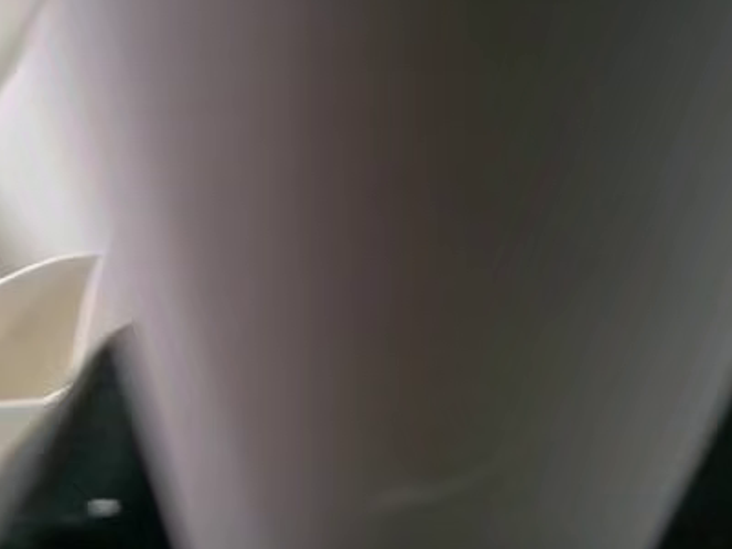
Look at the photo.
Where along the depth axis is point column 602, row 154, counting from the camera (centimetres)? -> 6.0
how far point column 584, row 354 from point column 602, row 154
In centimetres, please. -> 1.7
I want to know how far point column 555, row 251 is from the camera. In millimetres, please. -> 60
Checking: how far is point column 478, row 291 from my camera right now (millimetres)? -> 59
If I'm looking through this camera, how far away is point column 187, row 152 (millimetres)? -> 62
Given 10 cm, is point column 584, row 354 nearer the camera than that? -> Yes
